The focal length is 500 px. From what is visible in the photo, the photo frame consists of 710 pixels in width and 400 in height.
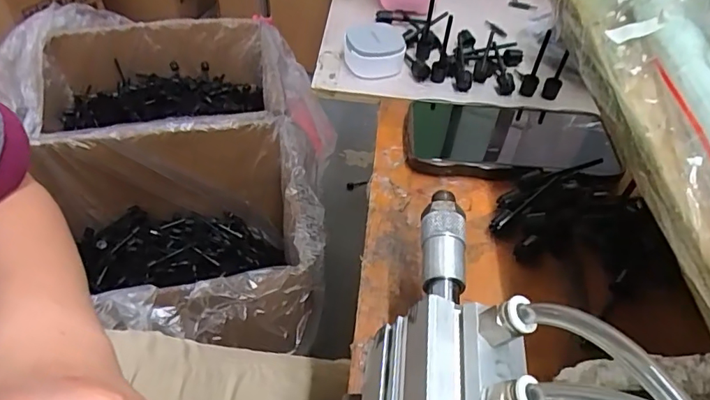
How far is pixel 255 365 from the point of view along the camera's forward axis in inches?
19.25

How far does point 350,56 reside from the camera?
18.56 inches

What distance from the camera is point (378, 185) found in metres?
0.379

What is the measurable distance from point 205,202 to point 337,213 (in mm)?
512

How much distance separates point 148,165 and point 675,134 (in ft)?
2.535

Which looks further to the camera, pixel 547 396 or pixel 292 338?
pixel 292 338

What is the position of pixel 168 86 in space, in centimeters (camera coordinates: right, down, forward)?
(-38.1, -23.2, 104.1)

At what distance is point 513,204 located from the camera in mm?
356

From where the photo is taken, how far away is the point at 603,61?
0.847 feet

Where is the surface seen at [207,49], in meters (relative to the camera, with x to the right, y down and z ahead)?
(-0.306, -0.313, 1.057)

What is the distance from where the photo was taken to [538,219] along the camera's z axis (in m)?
0.345

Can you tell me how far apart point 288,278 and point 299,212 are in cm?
10.3

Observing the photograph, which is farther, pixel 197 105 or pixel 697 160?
pixel 197 105

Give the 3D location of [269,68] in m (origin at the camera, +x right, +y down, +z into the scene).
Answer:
(-0.154, -0.237, 0.913)

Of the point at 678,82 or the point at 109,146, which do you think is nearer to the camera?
the point at 678,82

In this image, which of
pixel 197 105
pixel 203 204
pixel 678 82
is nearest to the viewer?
pixel 678 82

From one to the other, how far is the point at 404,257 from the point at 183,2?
1.727 meters

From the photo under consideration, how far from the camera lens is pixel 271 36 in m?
1.030

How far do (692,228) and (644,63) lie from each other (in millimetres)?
106

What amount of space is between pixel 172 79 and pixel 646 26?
958 mm

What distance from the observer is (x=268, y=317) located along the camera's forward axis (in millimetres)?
628

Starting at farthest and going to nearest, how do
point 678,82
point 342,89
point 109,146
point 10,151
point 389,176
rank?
point 109,146
point 342,89
point 389,176
point 10,151
point 678,82

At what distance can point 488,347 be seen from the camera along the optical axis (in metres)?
0.196
